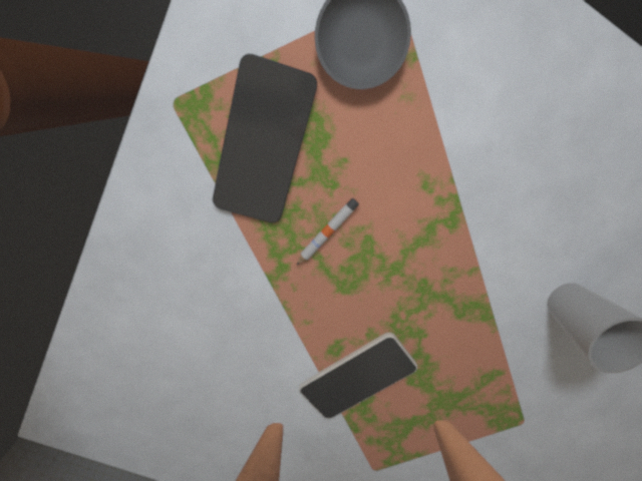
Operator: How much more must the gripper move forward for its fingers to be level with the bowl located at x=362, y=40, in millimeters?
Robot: 294 millimeters
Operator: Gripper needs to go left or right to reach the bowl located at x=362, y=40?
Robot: Right
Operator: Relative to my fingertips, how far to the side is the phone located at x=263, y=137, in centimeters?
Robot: Left: 6.1 centimeters
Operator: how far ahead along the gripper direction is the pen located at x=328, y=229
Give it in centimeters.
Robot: 29.7 centimeters
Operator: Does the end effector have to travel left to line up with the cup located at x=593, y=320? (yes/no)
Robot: No
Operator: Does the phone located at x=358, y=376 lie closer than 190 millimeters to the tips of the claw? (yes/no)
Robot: No
